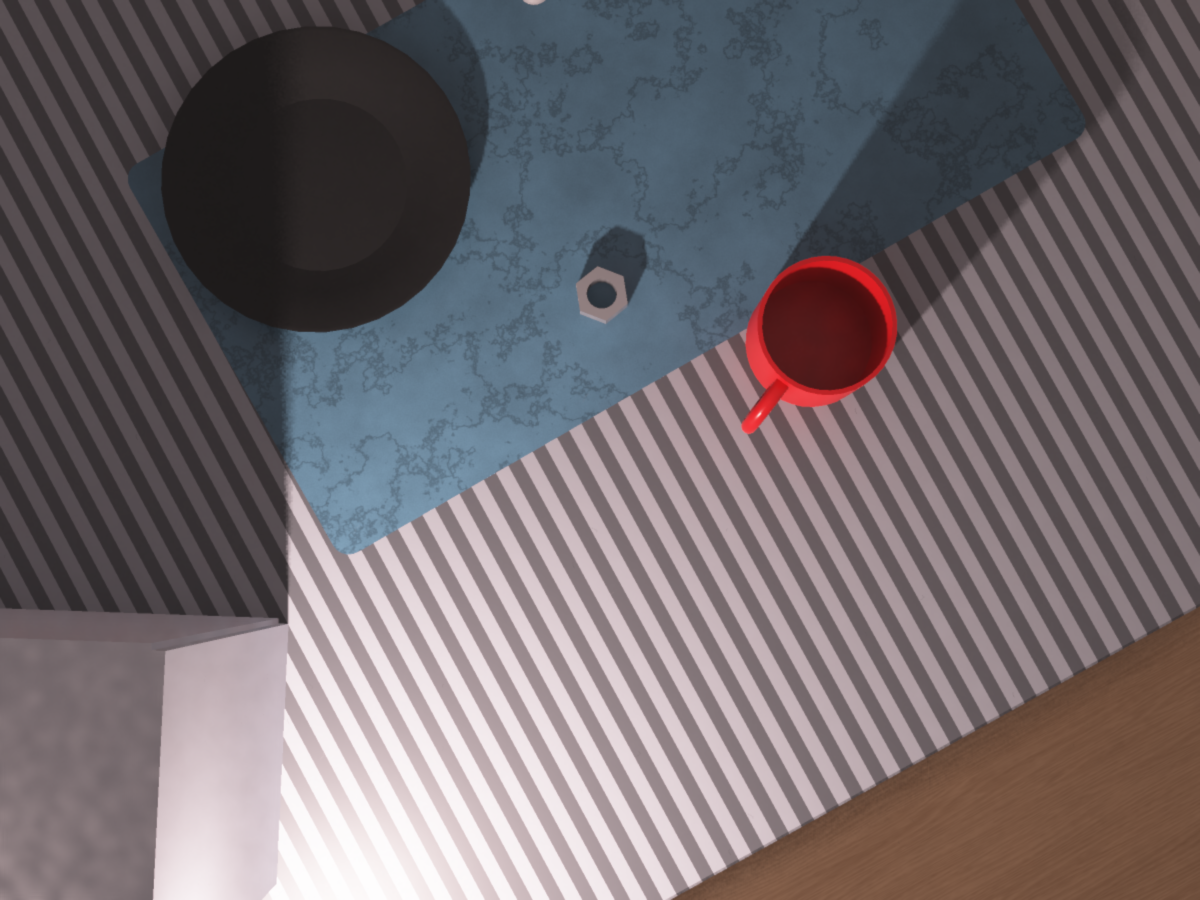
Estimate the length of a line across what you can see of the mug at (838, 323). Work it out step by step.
Physical size ≈ 9.8 cm
Endpoints: (748, 357), (892, 304)
Size in pixels = √((892 - 748)² + (357 - 304)²) = 153 px
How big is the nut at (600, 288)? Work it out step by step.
Physical size ≈ 3.8 cm
Endpoints: (597, 266), (606, 322)
Size in pixels = √((606 - 597)² + (322 - 266)²) = 57 px
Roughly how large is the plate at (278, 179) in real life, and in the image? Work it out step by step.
Physical size ≈ 20.5 cm
Endpoints: (161, 179), (469, 179)
Size in pixels = 469 - 161 = 308 px
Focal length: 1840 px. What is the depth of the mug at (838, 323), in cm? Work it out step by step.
Distance from the camera = focal length × physical size / size in pixels = 1840 × 9.8 / 153 = 117.9 cm
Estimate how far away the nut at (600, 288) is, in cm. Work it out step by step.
Distance from the camera = focal length × physical size / size in pixels = 1840 × 3.8 / 57 = 122.7 cm
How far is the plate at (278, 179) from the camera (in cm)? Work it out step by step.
Distance from the camera = focal length × physical size / size in pixels = 1840 × 20.5 / 308 = 122.5 cm
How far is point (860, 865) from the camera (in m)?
2.15
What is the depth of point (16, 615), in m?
1.13
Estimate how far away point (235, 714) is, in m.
1.06
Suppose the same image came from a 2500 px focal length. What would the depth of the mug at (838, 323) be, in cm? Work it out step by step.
Distance from the camera = focal length × physical size / size in pixels = 2500 × 9.8 / 153 = 160.1 cm
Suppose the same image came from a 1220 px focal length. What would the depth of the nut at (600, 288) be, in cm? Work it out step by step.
Distance from the camera = focal length × physical size / size in pixels = 1220 × 3.8 / 57 = 81.3 cm
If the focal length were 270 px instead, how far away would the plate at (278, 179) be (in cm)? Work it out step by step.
Distance from the camera = focal length × physical size / size in pixels = 270 × 20.5 / 308 = 18.0 cm
